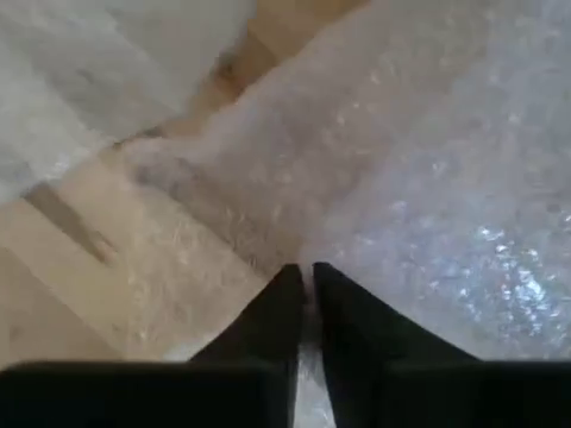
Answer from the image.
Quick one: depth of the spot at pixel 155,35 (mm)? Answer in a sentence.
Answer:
I'd estimate 129 mm.
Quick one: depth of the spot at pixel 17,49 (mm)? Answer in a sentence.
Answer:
I'd estimate 127 mm.
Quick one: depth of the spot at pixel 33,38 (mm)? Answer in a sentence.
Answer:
I'd estimate 128 mm.
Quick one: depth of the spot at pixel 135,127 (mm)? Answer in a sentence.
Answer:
I'd estimate 126 mm.
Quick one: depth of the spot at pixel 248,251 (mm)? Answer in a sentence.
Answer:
I'd estimate 123 mm.
